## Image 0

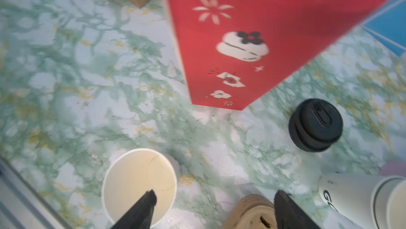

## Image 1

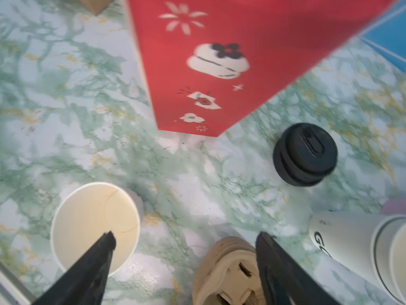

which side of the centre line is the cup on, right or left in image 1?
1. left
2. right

2

